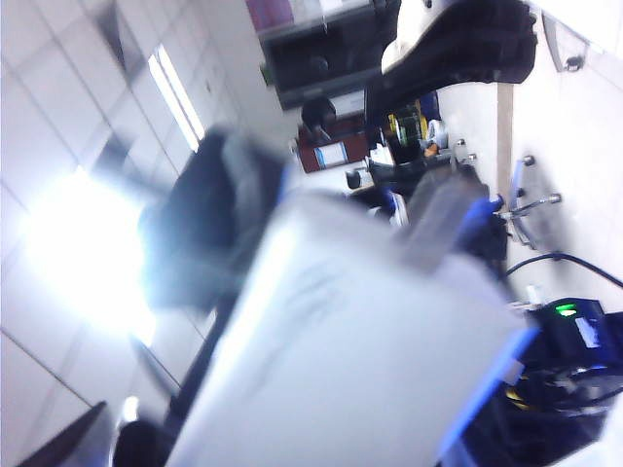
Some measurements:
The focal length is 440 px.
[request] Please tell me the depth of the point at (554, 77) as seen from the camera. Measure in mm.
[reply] 2127
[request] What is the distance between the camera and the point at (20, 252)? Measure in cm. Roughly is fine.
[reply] 228
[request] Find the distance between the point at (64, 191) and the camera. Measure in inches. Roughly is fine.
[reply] 104
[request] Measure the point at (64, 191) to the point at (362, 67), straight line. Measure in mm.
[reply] 2123
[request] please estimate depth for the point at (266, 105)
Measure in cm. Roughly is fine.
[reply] 602
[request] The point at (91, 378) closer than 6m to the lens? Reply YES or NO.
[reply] YES
